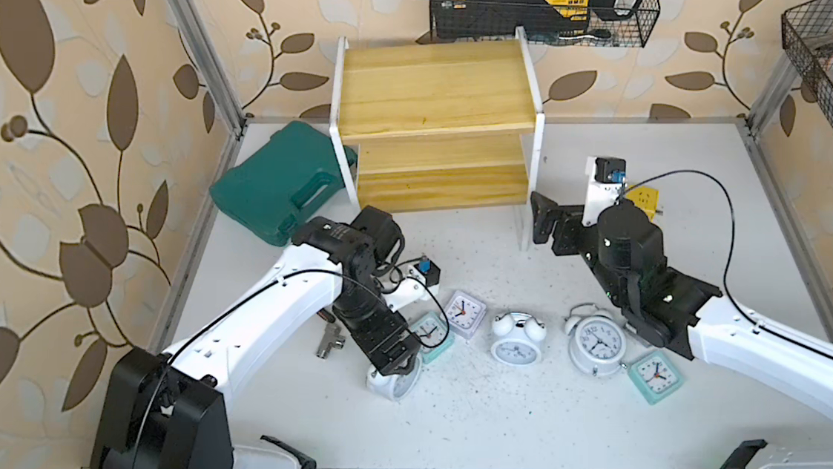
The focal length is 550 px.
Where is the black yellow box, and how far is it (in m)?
(487, 6), 0.846 m
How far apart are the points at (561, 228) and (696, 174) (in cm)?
17.8
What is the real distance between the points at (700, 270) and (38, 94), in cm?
85.0
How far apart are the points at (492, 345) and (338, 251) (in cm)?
36.8
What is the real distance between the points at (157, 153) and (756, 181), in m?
1.17
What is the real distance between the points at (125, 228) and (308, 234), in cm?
48.1
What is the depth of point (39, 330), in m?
0.70
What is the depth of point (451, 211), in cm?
90.7
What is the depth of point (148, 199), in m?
0.96
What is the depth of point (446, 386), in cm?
86.2
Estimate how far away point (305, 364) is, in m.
0.88
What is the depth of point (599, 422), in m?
0.84
